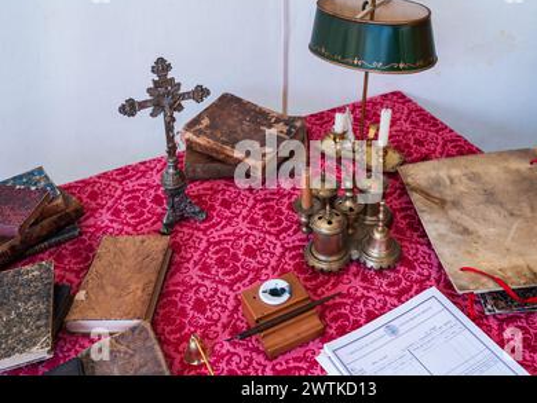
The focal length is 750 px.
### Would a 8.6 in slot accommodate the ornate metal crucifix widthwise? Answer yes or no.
Yes.

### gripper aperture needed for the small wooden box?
4.1 in.

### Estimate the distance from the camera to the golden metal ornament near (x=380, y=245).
45.9 in.

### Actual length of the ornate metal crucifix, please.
10.0 in.

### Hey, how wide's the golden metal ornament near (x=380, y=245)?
2.3 in.

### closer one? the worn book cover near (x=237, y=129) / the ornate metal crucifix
The ornate metal crucifix.

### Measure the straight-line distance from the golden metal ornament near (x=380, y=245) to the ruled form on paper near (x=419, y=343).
6.7 in.

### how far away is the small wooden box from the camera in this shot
41.7 in.

